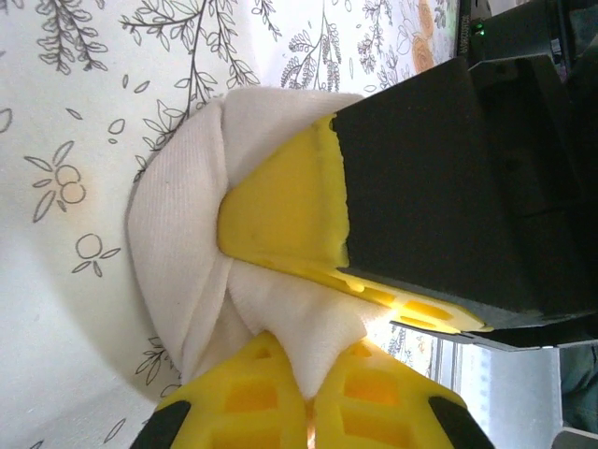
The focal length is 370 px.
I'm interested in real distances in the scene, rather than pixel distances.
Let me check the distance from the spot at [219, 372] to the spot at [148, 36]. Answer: 90 mm
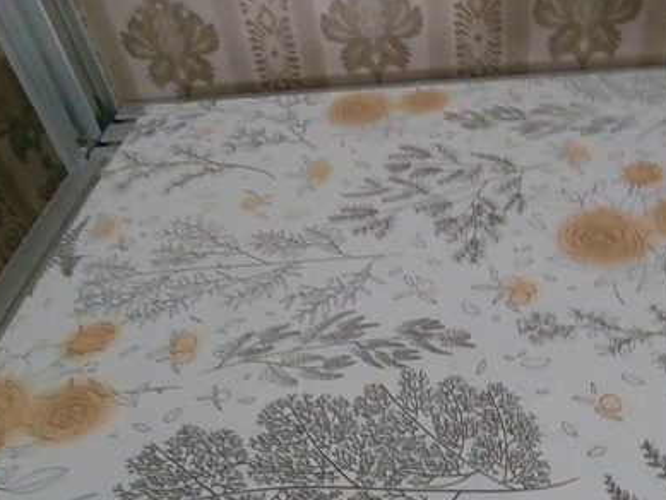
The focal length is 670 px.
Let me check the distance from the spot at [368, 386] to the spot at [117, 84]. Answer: 354 mm
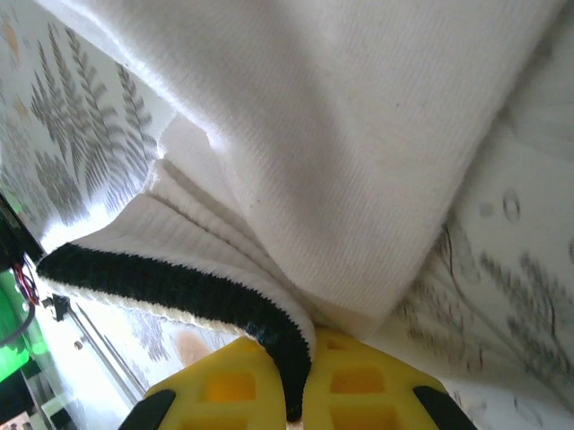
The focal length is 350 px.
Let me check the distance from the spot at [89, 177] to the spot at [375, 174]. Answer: 161 mm
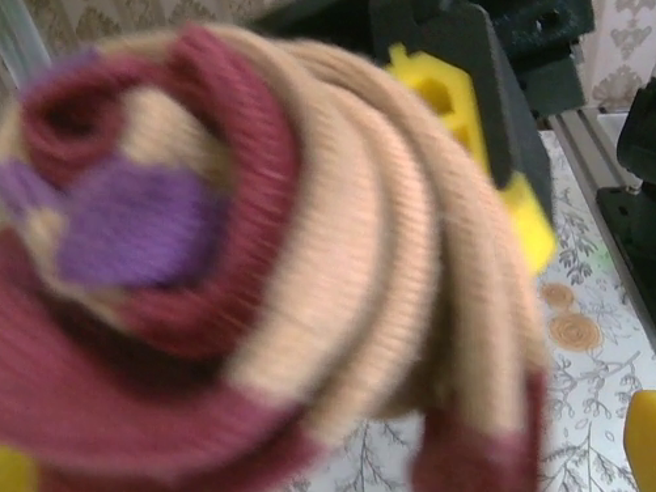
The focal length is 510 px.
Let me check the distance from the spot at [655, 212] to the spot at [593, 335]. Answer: 115 mm
